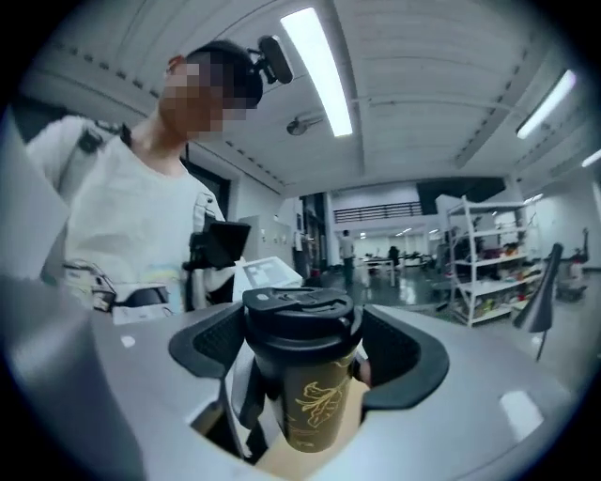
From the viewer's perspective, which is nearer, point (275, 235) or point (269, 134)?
point (269, 134)

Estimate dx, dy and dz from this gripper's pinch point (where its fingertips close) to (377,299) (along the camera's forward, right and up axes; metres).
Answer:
(2.599, 1.598, -1.260)

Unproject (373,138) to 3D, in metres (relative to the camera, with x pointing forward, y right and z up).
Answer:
(1.606, 0.958, 1.374)

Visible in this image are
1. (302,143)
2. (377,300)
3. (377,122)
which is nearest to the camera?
(377,122)

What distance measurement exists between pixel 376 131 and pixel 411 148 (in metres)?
0.796

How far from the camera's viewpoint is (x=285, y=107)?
1.165 m

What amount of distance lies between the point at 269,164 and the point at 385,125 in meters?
1.832

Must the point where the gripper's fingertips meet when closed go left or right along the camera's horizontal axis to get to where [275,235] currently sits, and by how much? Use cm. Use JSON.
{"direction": "left", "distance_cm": 43.5}

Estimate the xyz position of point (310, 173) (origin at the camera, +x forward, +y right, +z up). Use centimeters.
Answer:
(254.7, 12.4, 122.9)

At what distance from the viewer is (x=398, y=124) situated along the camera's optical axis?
4.245 feet

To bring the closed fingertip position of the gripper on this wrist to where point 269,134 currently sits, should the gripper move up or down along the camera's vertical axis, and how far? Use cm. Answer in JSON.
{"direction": "up", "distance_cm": 138.2}

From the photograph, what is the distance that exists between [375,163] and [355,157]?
0.456 m

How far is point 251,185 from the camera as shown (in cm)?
240.3

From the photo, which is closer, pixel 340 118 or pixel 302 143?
pixel 340 118

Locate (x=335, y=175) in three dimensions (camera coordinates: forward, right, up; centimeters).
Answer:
(263.1, 63.0, 124.3)

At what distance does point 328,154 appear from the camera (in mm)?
2008

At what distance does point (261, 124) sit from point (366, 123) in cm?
118.8

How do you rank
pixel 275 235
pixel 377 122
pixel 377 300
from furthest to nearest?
pixel 377 300 > pixel 275 235 > pixel 377 122

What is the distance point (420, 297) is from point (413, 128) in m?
3.010

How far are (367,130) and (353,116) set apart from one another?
22.2 centimetres

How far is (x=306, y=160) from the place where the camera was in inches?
84.37

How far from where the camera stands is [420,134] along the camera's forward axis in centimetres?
137.5

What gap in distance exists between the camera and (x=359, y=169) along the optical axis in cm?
241.1

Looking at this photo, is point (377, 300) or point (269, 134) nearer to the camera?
point (269, 134)

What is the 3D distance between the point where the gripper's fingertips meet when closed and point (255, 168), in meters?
2.666

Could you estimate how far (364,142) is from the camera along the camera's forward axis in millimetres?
1468

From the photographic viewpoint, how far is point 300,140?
66.86 inches
